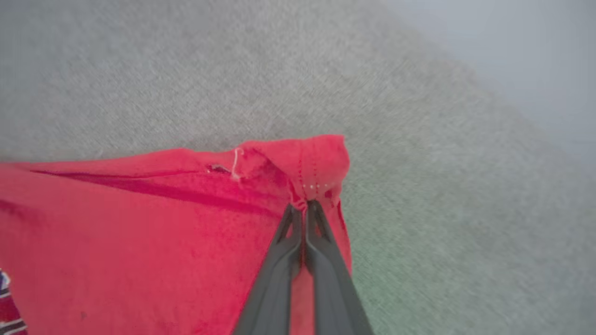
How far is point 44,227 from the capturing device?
0.414ft

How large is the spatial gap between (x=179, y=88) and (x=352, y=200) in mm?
146

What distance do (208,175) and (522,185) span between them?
213 millimetres

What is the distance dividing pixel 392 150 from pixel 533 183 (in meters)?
0.105

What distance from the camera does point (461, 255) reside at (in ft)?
0.489

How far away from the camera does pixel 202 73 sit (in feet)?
0.550

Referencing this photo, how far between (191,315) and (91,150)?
5.38 inches

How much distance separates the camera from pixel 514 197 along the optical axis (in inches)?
6.13

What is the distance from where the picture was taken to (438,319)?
14.3cm

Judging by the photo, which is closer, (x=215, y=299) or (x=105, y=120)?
(x=215, y=299)

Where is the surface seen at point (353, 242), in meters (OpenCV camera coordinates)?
(0.036, 0.049, 0.149)

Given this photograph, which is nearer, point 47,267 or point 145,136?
point 47,267

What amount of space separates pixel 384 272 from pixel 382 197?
0.158 ft

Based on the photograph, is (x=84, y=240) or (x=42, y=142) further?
(x=42, y=142)

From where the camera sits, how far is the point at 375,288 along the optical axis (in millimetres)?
145

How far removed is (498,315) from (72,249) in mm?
264

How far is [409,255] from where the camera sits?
0.486 ft

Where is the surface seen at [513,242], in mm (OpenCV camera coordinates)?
(146, 52, 151)

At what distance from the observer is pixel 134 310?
0.392 feet

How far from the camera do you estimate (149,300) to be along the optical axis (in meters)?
0.121

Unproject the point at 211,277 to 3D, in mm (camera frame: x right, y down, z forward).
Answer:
(-48, 62, 128)
